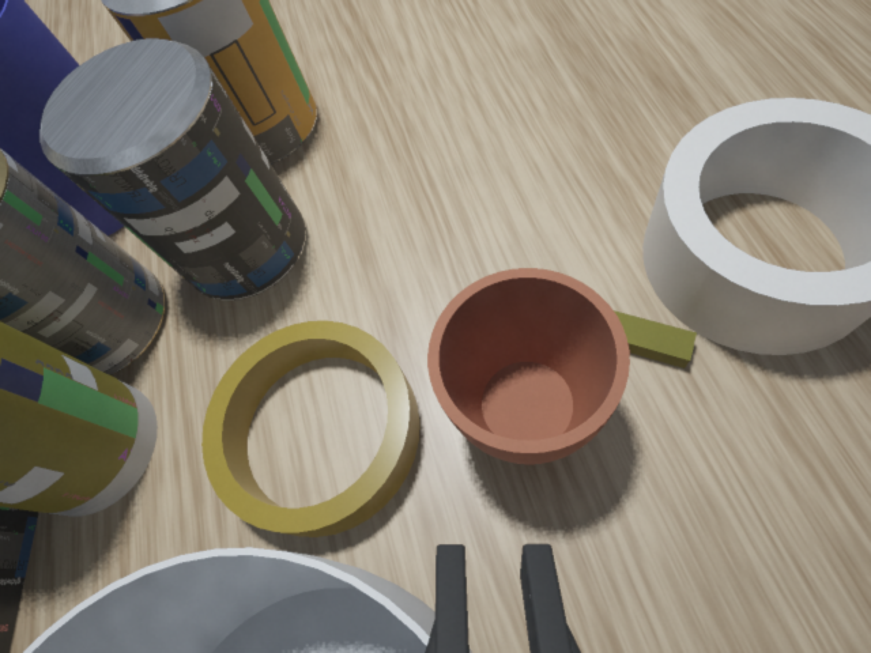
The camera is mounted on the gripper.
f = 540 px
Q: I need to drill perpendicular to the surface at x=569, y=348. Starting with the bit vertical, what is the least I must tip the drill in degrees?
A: Approx. 76 deg.
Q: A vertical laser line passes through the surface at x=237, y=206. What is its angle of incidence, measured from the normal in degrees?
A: Approx. 90 deg.
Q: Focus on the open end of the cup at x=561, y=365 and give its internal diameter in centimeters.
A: Approx. 6.2 cm.
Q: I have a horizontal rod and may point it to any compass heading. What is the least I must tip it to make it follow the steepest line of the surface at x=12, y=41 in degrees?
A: Approx. 90 deg.
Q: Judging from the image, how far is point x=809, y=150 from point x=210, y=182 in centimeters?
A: Approx. 26.4 cm.
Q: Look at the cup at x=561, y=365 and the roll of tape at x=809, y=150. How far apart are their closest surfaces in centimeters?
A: Approx. 4.8 cm.
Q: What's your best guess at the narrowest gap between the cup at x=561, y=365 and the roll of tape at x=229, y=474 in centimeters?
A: Approx. 1.9 cm.
